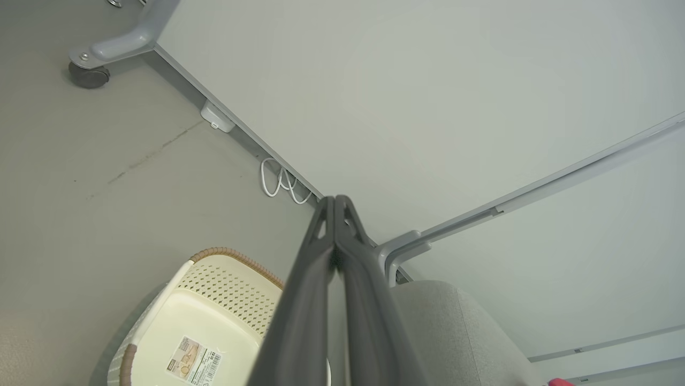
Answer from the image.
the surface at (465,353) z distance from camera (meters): 0.51
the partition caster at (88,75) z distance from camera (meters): 0.49
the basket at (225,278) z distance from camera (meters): 0.45
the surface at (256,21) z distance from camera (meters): 0.57
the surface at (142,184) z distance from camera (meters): 0.51
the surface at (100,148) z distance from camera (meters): 0.48
